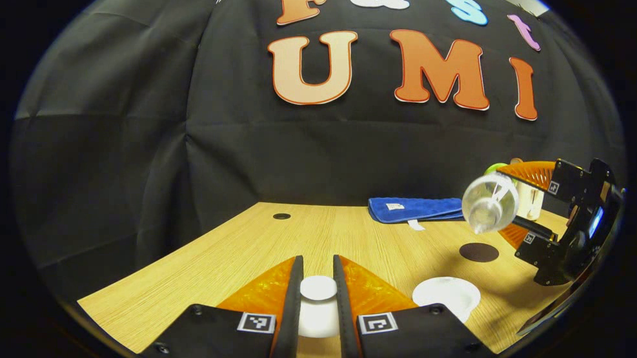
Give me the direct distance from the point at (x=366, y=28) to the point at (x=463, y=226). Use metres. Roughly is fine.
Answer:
Approximately 0.74 metres.
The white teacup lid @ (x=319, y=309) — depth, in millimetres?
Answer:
Somewhere near 90 millimetres.
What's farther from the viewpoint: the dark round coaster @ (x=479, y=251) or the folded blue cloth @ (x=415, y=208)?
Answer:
The folded blue cloth is deeper.
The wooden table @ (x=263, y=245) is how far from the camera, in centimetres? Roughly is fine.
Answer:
Close to 40 centimetres.
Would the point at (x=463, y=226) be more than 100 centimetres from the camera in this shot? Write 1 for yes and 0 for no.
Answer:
0
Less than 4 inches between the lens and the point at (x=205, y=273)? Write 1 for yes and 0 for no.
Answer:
0
